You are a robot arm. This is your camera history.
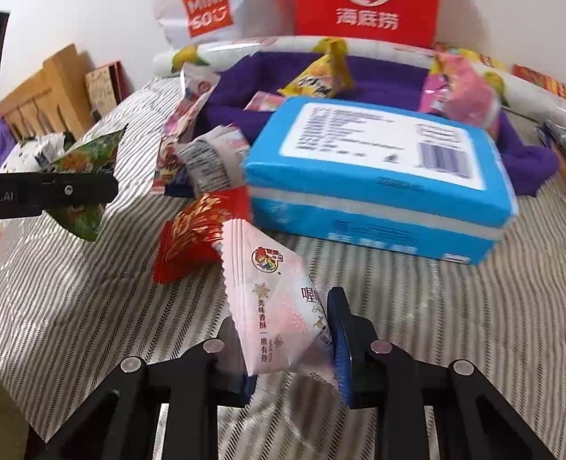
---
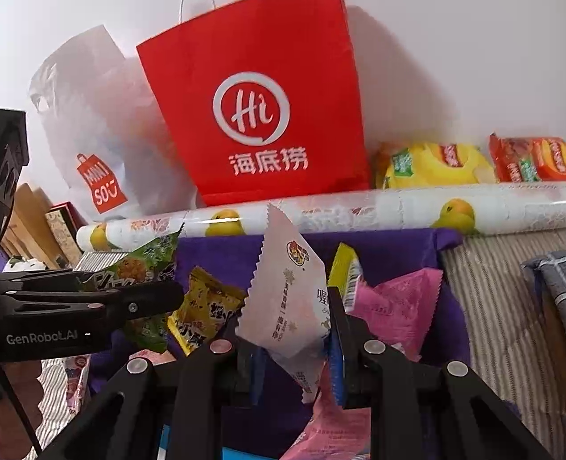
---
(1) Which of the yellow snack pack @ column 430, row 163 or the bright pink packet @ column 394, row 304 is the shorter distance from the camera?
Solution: the bright pink packet
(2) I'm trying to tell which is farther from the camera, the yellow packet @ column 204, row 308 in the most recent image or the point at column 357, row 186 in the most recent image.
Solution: the point at column 357, row 186 in the most recent image
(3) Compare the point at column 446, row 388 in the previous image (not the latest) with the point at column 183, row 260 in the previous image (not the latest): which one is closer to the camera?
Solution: the point at column 446, row 388 in the previous image (not the latest)
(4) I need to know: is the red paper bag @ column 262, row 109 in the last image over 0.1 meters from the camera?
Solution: yes
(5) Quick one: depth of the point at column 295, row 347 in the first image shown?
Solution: around 0.085 meters
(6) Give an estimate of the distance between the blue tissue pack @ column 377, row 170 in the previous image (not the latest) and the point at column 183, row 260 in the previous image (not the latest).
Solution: around 0.119 meters
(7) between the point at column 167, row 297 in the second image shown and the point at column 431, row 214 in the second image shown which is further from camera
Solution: the point at column 431, row 214 in the second image shown
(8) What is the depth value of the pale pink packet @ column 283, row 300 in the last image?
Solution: around 0.090 meters
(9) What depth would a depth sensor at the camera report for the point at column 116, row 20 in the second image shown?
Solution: around 0.292 meters
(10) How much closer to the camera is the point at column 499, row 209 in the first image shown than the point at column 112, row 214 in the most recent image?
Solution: 0.264 meters
